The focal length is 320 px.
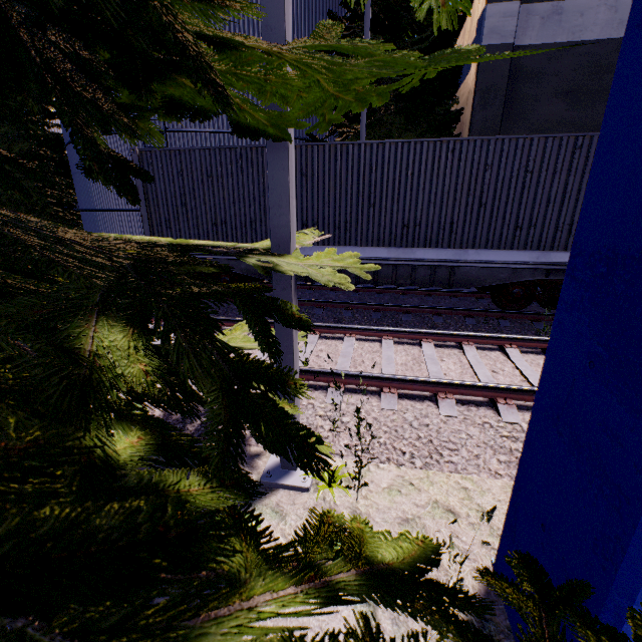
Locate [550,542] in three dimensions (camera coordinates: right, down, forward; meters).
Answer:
(1.28, 1.23, 1.79)

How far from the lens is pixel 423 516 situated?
9.82 feet

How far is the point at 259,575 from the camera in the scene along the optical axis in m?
0.84

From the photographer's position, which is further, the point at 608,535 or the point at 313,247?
the point at 313,247

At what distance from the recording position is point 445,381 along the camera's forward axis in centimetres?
454

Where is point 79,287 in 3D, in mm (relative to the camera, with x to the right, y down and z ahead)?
(-876, -122, 1165)

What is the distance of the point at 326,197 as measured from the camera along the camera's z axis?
7945mm

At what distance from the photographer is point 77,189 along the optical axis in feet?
54.6

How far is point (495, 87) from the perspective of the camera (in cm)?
1021

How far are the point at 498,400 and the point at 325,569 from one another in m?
4.16

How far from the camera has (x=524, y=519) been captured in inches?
82.7

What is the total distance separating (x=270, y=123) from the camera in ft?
7.02

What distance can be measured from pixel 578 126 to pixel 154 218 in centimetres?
1342

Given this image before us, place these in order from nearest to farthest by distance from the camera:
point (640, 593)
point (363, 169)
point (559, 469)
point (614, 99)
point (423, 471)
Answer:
point (640, 593), point (614, 99), point (559, 469), point (423, 471), point (363, 169)

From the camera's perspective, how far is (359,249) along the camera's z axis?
8.11m

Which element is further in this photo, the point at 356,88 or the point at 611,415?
the point at 356,88

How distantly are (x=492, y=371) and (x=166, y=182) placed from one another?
29.6 feet

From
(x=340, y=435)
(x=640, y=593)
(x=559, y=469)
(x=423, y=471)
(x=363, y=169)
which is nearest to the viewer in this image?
(x=640, y=593)

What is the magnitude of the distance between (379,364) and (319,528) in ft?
15.3

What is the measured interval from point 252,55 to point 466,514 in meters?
3.79

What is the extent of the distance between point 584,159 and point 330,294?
273 inches

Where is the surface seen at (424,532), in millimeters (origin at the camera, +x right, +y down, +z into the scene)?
(920, 1871, 2844)

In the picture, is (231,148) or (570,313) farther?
(231,148)
